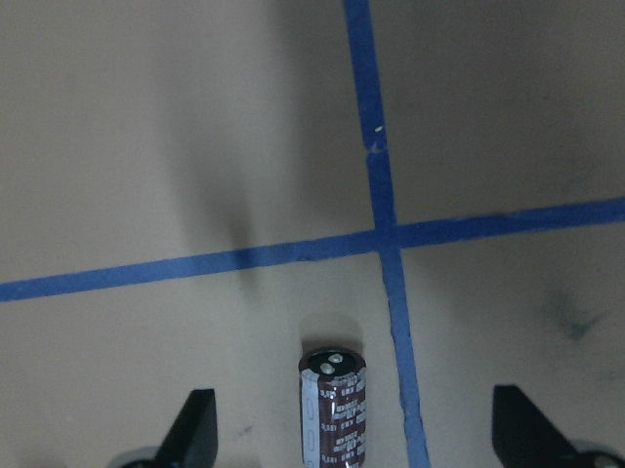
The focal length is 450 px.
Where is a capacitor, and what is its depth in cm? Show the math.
Location: (333, 405)
Edges: (301, 407), (365, 407)
Apparent size = 365 - 301 = 64 px
Actual size: about 3.0 cm
Distance = focal length * actual size / apparent size = 450 * 3.0 / 64 = 21.1 cm
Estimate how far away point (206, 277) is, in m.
0.22
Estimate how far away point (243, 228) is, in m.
0.21
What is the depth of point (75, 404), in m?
0.24
